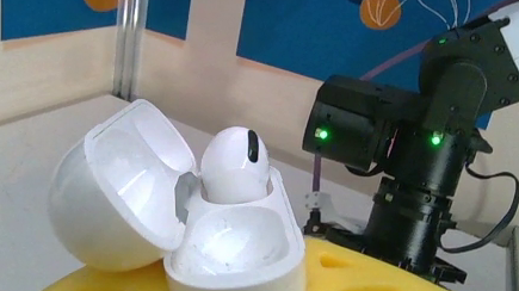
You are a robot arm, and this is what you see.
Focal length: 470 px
Give your best guess for how wide the lid is. No need to be exact.
2 cm
How far back from the lens is the lid?
[a] 13 cm
[b] 6 cm
[b]
What's the as-the-crow-flies distance from the white charging case near (236, 280) to the lid near (107, 187)?
[a] 4 cm
[b] 2 cm
[b]
the depth at the white charging case?
[a] 9 cm
[b] 15 cm
[c] 6 cm
[d] 4 cm
[c]
